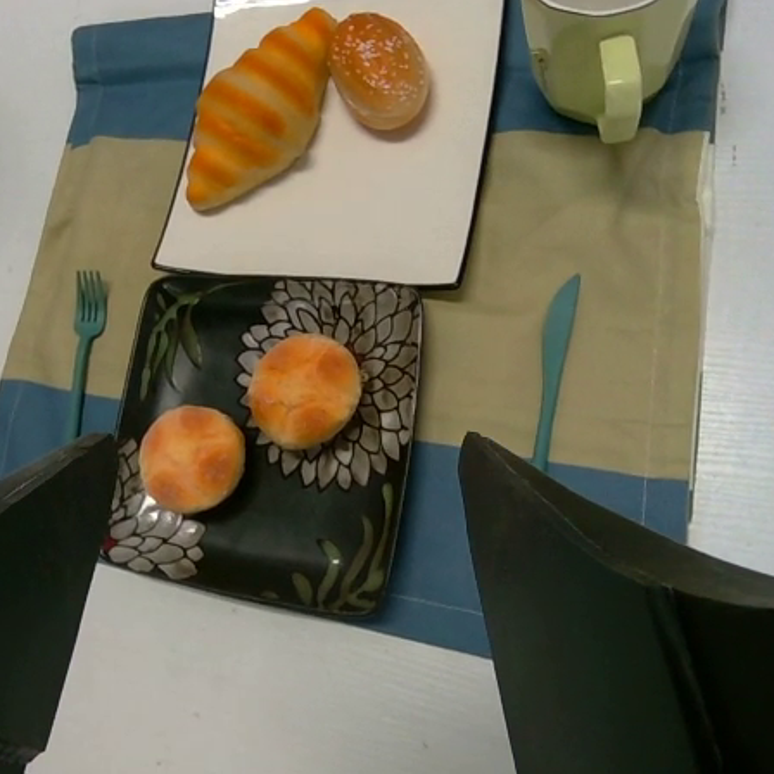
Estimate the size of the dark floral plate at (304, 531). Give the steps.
Physical span ≈ 19.2 cm
Edges: (243, 597), (285, 280)
Apparent span = √((285 - 243)² + (597 - 280)²) = 320 px
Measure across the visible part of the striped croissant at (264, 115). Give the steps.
Physical span ≈ 7.3 cm
Edges: (227, 68), (298, 157)
Apparent span = √((298 - 227)² + (157 - 68)²) = 114 px
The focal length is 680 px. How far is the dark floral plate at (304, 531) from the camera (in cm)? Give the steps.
Distance from the camera = focal length × physical span / apparent span = 680 × 19.2 / 320 = 40.8 cm
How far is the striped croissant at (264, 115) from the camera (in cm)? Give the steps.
Distance from the camera = focal length × physical span / apparent span = 680 × 7.3 / 114 = 43.5 cm
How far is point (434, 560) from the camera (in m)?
0.37
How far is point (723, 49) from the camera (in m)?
0.39
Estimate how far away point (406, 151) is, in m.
0.43
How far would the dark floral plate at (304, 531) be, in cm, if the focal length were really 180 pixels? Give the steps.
Distance from the camera = focal length × physical span / apparent span = 180 × 19.2 / 320 = 10.8 cm
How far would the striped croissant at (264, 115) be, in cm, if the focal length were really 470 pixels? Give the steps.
Distance from the camera = focal length × physical span / apparent span = 470 × 7.3 / 114 = 30.1 cm
